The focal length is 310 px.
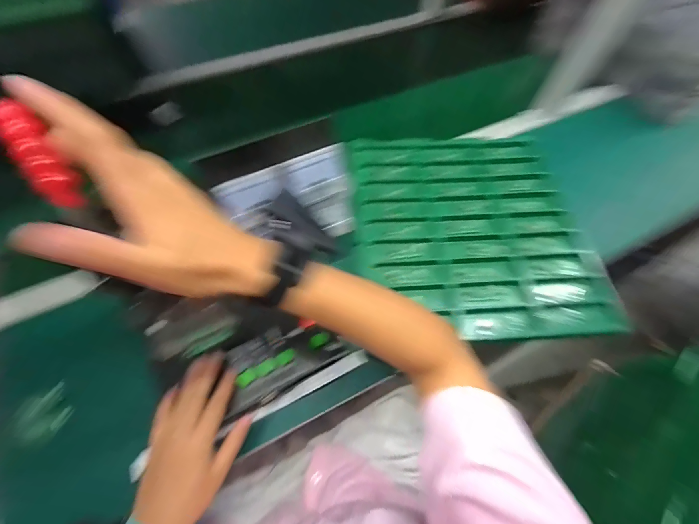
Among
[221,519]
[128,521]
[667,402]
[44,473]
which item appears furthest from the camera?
[667,402]

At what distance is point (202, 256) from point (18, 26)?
65.7 cm

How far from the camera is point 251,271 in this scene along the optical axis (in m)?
0.22

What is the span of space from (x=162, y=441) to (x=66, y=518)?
0.23m

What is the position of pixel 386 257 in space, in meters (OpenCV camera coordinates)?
(0.059, -0.007, 0.498)

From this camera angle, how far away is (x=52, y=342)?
0.42 meters

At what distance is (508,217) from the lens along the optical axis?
53.7cm

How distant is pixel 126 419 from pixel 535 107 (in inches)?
37.14

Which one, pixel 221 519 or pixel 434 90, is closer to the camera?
pixel 221 519

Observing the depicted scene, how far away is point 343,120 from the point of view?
2.286 ft

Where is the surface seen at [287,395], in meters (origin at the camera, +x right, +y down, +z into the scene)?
(-0.078, 0.167, 0.393)

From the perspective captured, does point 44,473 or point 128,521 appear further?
point 44,473

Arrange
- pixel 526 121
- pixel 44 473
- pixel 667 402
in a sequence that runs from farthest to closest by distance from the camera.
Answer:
pixel 526 121, pixel 667 402, pixel 44 473

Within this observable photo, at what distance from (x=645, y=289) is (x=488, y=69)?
0.63m

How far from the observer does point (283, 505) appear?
436 mm

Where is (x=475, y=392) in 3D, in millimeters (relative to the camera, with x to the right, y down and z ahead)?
(100, 104, 251)

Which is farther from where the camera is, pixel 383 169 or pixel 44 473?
pixel 383 169

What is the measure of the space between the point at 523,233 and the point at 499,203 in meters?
0.08

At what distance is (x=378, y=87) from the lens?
1.15 metres

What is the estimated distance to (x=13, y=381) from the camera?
0.39 metres

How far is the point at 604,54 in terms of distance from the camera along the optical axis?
591 millimetres

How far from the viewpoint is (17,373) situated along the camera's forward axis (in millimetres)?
398

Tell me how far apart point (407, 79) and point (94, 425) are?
4.072 ft
